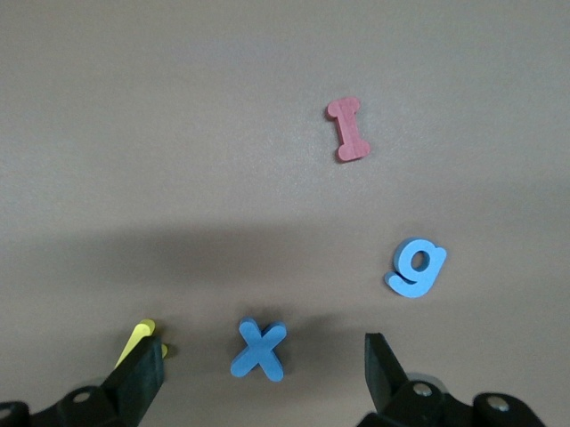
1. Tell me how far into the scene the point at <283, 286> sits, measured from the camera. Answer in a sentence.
From the viewpoint of this photo, the point at <283, 286> is 18.9 cm away.
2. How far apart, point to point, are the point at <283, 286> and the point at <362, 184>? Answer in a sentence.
The straight-line distance between the point at <283, 286> and the point at <362, 184> is 7.1 cm.
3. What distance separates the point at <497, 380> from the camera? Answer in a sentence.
The estimated depth of the point at <497, 380> from the camera is 19.8 cm.
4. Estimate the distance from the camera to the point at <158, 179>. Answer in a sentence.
Along the camera's viewing axis, the point at <158, 179> is 18.3 cm out.
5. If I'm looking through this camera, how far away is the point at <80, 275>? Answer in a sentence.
The point at <80, 275> has a depth from the camera of 18.4 cm.
